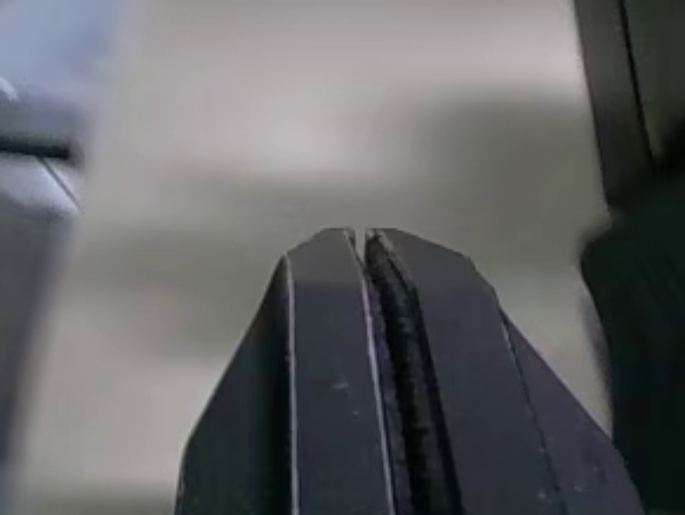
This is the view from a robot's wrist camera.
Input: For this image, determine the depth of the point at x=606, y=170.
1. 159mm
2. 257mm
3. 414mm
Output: 1.
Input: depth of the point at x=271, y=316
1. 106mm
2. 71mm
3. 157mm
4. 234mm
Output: 2.
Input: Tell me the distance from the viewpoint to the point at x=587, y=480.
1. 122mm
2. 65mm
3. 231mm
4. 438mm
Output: 2.
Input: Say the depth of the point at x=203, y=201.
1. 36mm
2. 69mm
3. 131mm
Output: 3.
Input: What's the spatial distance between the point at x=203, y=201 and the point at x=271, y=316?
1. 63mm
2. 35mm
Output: 1.
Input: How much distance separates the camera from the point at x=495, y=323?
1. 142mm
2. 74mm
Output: 2.
